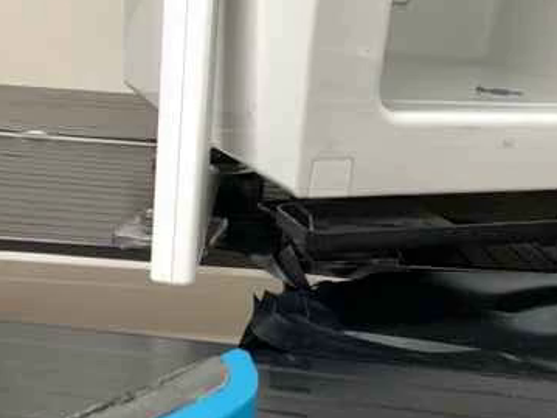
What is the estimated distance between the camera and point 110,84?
0.992m

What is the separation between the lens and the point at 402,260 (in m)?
0.376

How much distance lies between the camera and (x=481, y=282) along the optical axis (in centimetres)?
36.3

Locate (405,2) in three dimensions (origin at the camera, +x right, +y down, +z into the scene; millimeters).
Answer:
(105, -171, 610)

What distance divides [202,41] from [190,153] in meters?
0.043

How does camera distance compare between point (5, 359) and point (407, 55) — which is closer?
point (5, 359)

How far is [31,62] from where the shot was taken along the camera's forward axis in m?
0.976

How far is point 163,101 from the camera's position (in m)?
0.285

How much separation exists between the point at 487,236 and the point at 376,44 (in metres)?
0.129

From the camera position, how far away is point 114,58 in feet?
3.229

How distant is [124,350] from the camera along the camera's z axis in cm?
25.0

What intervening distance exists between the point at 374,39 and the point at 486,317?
0.496ft

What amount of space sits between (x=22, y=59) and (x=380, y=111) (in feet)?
2.643

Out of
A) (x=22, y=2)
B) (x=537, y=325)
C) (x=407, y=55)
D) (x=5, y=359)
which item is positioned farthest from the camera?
(x=22, y=2)

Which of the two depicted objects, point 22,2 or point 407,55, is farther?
point 22,2

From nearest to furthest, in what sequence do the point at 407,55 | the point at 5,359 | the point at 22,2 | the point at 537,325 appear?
the point at 5,359
the point at 537,325
the point at 407,55
the point at 22,2

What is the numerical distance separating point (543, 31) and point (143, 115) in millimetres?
377

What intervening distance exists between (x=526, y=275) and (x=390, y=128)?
0.128m

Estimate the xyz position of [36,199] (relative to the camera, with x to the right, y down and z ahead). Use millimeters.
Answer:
(-151, -6, 432)

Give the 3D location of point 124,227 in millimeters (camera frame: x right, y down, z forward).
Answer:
(-86, 10, 389)

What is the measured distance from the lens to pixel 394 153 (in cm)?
30.3

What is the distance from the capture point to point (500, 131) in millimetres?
329
